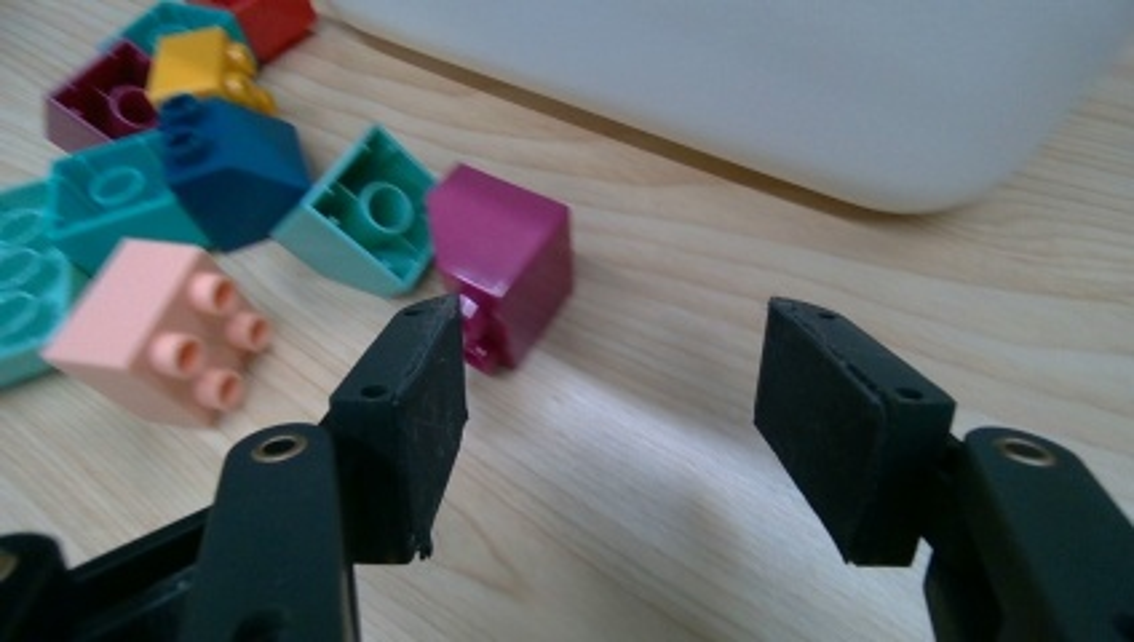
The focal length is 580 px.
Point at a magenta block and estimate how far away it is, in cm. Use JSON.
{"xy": [498, 226], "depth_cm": 12.9}
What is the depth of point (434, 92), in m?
0.20
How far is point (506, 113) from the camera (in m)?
0.20
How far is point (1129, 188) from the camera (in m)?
0.17
